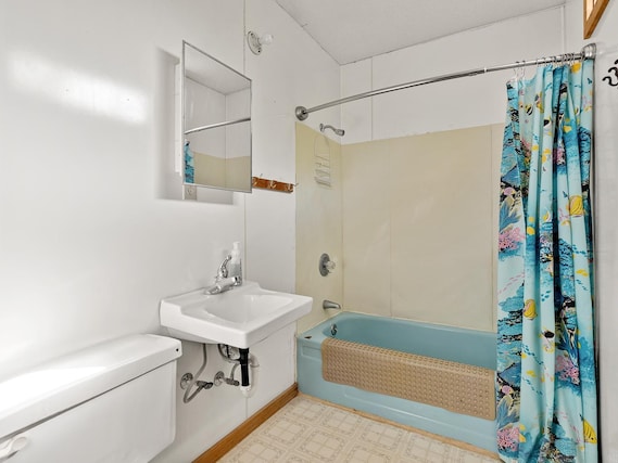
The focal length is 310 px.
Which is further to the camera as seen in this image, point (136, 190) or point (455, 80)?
point (455, 80)

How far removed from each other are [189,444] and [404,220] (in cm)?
199

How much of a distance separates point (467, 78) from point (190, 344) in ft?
8.19

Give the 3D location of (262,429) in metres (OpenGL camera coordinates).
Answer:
(-0.26, -1.11, -1.73)

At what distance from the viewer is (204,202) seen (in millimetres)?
1451

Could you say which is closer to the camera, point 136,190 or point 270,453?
point 136,190

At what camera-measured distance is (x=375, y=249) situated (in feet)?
8.54

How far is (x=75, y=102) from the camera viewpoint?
99cm

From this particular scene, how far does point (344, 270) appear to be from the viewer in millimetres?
2727

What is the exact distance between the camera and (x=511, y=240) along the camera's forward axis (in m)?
1.52

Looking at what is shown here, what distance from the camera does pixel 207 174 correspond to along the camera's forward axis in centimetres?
144

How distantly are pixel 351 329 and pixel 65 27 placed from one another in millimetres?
2372

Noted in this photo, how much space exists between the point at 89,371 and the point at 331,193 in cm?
201

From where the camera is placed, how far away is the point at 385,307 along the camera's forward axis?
258 cm

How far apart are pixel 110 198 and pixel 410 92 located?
225 centimetres

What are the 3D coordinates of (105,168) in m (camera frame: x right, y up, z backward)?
(-0.71, 0.22, -1.07)

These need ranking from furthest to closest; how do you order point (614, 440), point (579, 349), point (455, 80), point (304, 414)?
1. point (455, 80)
2. point (304, 414)
3. point (579, 349)
4. point (614, 440)

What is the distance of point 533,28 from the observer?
2.10m

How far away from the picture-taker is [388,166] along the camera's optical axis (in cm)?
253

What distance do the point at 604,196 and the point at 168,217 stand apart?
164cm

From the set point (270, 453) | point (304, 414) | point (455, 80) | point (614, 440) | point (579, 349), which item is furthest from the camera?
point (455, 80)

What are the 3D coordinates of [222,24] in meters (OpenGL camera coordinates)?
(-0.44, 1.04, -1.55)

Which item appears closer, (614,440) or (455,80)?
(614,440)
